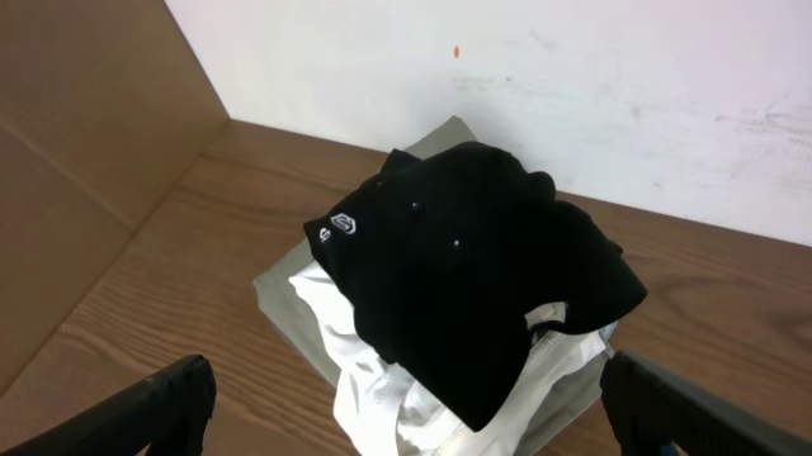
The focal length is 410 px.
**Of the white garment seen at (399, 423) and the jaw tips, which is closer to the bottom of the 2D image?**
The white garment seen at (399, 423) is nearer the bottom of the 2D image than the jaw tips.

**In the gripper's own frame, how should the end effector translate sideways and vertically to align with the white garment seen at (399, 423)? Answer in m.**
The sideways and vertical offset from the gripper's axis to the white garment seen at (399, 423) is 0.006 metres to the left and 0.177 metres down.

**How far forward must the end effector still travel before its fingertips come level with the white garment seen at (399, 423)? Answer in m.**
Approximately 0.127 metres.

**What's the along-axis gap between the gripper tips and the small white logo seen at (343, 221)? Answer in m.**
Close to 0.241 metres.

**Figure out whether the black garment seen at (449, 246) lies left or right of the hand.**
Right for the black garment seen at (449, 246).

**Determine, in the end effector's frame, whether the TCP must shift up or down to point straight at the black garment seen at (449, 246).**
In the gripper's frame, the vertical direction toward the black garment seen at (449, 246) is down.

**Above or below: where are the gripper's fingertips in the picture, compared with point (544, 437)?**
In the picture, the gripper's fingertips are above point (544, 437).

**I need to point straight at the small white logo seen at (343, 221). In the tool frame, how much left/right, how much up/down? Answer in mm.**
Move 55 millimetres to the left and 74 millimetres down.

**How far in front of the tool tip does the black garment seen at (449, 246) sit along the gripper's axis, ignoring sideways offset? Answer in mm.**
206 millimetres in the pointing direction.

